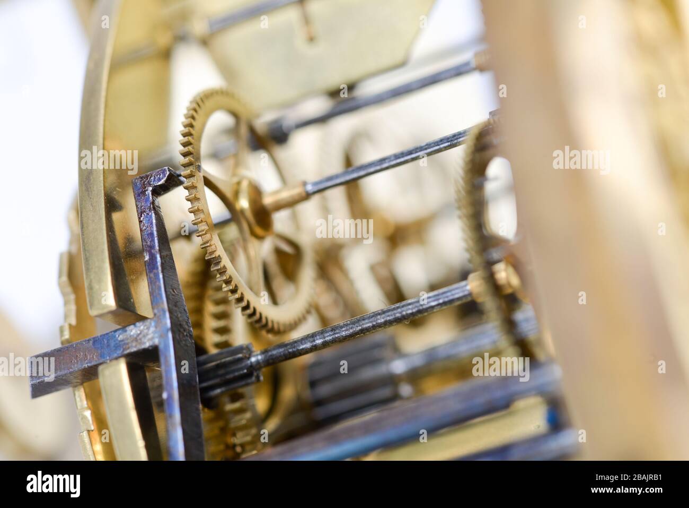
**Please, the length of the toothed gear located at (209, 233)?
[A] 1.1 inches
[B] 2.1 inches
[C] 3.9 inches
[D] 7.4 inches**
A

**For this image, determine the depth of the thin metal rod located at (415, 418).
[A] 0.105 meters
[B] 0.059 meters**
A

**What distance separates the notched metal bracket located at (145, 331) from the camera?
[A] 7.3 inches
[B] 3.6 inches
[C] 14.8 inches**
B

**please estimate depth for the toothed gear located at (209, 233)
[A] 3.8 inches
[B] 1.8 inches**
A

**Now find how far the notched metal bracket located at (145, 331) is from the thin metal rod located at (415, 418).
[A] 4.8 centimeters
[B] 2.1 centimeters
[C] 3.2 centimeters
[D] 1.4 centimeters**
C

